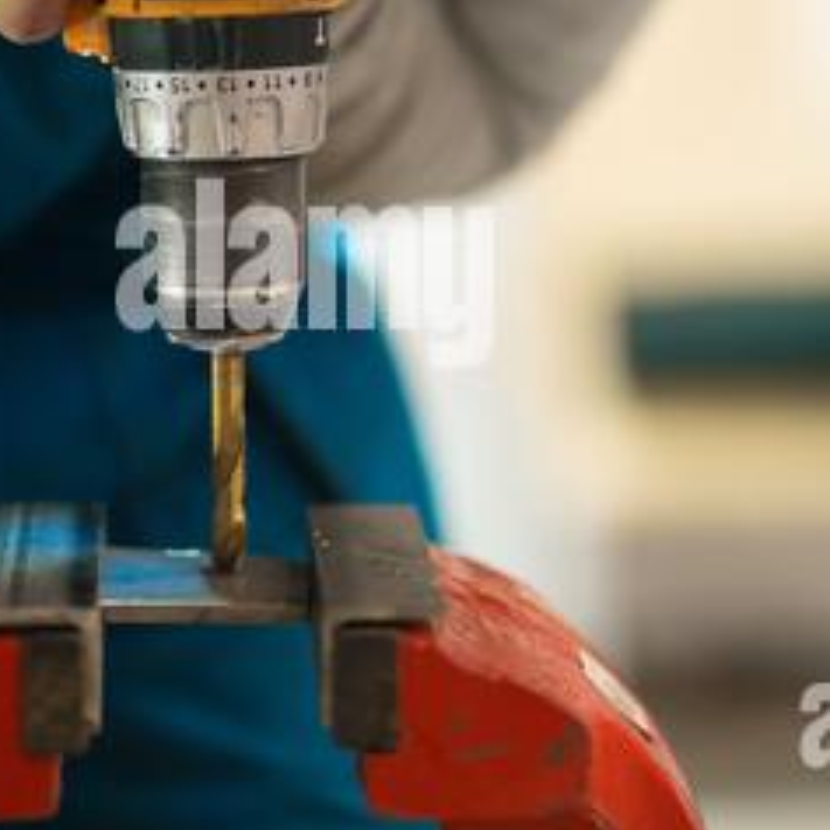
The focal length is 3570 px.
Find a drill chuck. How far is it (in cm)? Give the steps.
Pixel: (225, 169)
Endpoints: (222, 22), (229, 348)
Apparent span = √((229 − 222)² + (348 − 22)²) = 326 px
Actual span ≈ 9.6 cm
Distance = focal length × actual span ÷ apparent span = 3570 × 9.6 ÷ 326 = 105.1 cm
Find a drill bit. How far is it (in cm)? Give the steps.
Pixel: (229, 460)
Endpoints: (225, 572), (229, 355)
Apparent span = √((229 − 225)² + (572 − 355)²) = 217 px
Actual span ≈ 6.6 cm
Distance = focal length × actual span ÷ apparent span = 3570 × 6.6 ÷ 217 = 108.6 cm
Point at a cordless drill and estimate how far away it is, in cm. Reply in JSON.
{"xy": [215, 50], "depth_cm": 104.0}
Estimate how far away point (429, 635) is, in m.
1.031
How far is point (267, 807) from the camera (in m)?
1.323
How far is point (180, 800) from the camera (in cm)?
131.3
